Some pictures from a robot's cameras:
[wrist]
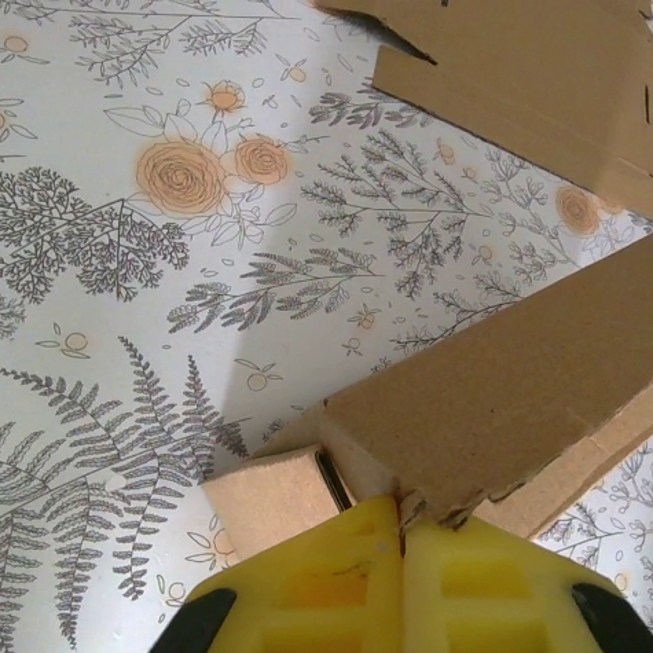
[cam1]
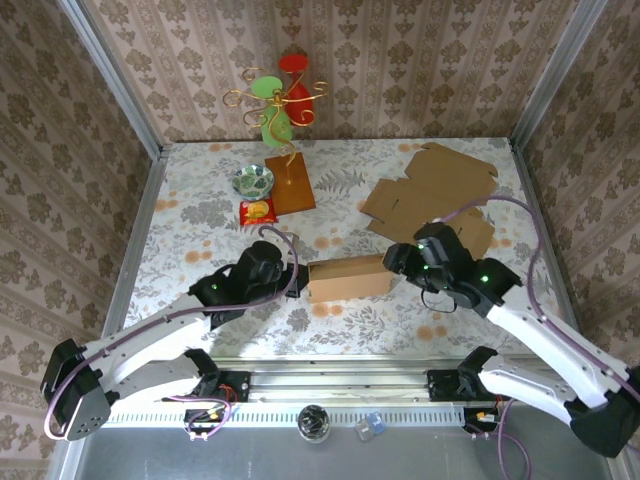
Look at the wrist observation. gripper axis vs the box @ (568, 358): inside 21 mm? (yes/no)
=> no
